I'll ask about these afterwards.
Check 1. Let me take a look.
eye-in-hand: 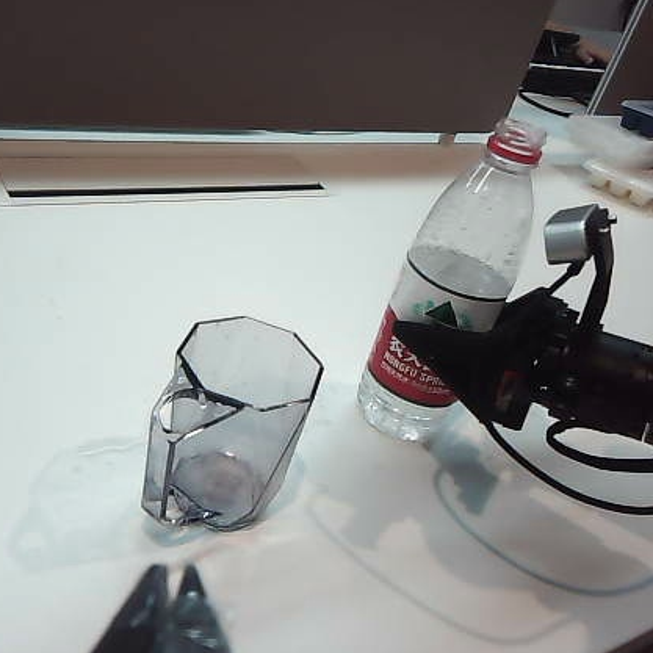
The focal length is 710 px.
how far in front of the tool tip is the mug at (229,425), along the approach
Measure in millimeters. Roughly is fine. 216mm
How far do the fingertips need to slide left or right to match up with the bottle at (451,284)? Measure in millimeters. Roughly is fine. 133mm to the right
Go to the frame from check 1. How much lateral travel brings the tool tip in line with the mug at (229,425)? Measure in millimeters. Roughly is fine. 1mm to the right
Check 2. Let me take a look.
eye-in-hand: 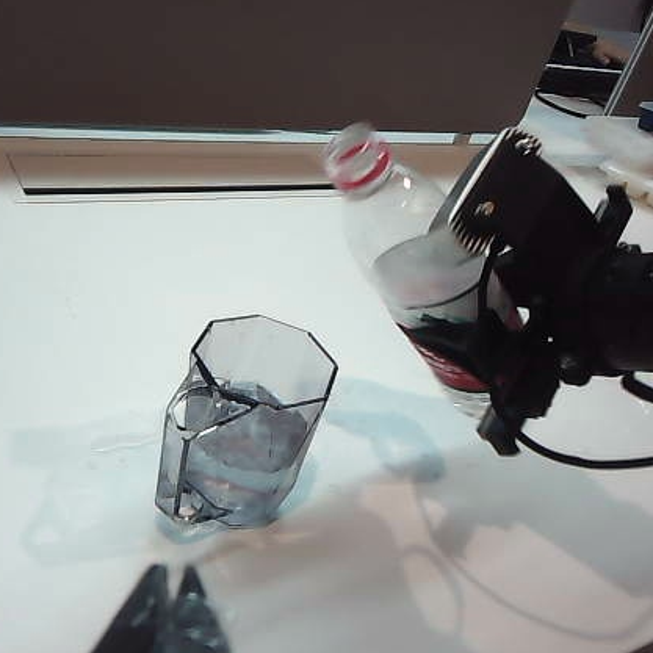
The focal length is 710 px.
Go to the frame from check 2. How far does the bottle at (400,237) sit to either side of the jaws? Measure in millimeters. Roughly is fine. 87mm to the right
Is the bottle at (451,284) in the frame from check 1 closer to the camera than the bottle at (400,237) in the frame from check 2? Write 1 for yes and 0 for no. 0
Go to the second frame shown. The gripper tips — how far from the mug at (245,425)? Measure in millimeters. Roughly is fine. 260mm
